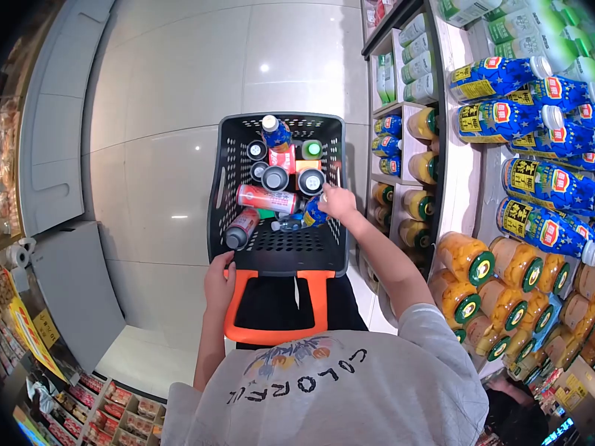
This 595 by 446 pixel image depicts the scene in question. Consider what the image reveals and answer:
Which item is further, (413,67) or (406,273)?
(413,67)

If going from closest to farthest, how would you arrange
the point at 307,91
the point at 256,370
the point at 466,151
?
the point at 256,370 < the point at 466,151 < the point at 307,91

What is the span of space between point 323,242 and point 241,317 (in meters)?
0.363

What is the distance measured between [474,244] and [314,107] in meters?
0.975

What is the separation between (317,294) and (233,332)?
0.712 feet

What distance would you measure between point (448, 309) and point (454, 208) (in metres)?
0.252

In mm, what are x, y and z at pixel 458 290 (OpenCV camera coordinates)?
(376, 157, 420)

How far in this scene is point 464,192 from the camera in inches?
18.32

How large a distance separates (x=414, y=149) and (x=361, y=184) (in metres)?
0.491

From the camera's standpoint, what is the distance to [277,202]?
31.45 inches

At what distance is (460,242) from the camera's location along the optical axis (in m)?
0.434

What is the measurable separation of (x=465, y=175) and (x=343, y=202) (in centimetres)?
33.1

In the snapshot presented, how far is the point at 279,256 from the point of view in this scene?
680mm

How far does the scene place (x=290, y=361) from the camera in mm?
259

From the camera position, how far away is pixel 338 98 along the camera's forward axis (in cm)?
105.7

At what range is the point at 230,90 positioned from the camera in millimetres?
1057

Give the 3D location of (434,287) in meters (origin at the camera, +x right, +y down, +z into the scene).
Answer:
(0.360, 0.170, 0.506)

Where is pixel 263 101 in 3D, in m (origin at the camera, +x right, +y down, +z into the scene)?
(-0.183, -0.630, 1.057)

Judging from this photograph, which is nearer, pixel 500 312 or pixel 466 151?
pixel 500 312

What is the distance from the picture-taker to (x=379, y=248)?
1.341 feet

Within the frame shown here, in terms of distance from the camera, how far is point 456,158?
44.1 centimetres

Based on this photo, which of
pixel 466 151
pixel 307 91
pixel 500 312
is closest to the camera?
pixel 500 312

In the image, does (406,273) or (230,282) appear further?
(230,282)
